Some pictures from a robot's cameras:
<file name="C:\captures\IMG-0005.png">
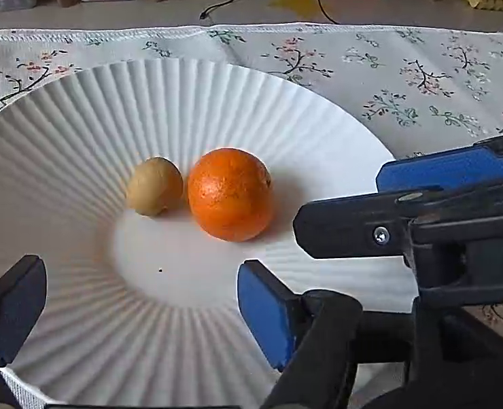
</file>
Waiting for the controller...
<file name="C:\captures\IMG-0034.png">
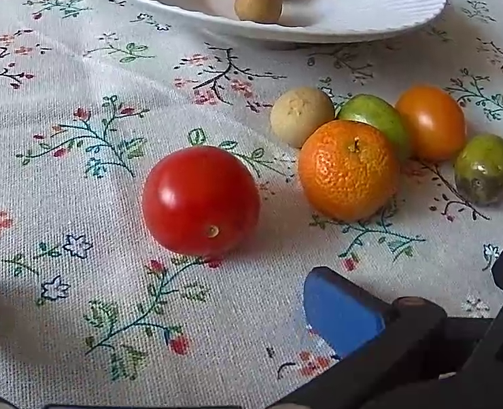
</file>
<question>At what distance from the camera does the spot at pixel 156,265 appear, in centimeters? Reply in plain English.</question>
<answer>Along the camera's viewing axis, the spot at pixel 156,265 is 15.9 cm out.</answer>
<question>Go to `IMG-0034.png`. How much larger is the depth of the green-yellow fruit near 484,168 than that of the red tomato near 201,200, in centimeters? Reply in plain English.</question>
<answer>The additional distance from the camera to the green-yellow fruit near 484,168, beyond the red tomato near 201,200, is 4.1 cm.</answer>
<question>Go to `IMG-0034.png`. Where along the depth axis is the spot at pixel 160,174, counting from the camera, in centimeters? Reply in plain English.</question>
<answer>The image puts the spot at pixel 160,174 at a depth of 15.1 cm.</answer>
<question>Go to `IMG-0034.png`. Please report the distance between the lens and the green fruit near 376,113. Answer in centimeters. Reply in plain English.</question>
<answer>The estimated depth of the green fruit near 376,113 from the camera is 19.7 cm.</answer>
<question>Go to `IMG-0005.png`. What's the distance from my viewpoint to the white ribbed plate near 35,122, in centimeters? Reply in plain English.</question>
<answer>The range from the camera to the white ribbed plate near 35,122 is 23.4 cm.</answer>
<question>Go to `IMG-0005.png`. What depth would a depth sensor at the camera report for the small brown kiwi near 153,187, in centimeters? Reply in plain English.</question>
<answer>Along the camera's viewing axis, the small brown kiwi near 153,187 is 22.8 cm out.</answer>
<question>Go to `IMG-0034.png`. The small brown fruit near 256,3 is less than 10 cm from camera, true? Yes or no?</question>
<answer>No</answer>
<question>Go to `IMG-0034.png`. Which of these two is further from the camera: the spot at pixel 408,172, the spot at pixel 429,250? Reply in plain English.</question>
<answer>Of the spot at pixel 408,172 and the spot at pixel 429,250, the more remote from the camera is the spot at pixel 408,172.</answer>
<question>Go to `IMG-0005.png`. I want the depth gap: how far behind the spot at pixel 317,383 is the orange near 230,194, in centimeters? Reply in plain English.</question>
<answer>The extra depth of the orange near 230,194 over the spot at pixel 317,383 is 13.3 cm.</answer>
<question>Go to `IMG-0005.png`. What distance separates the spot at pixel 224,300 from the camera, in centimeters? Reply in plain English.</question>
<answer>The z-distance from the camera to the spot at pixel 224,300 is 21.6 cm.</answer>
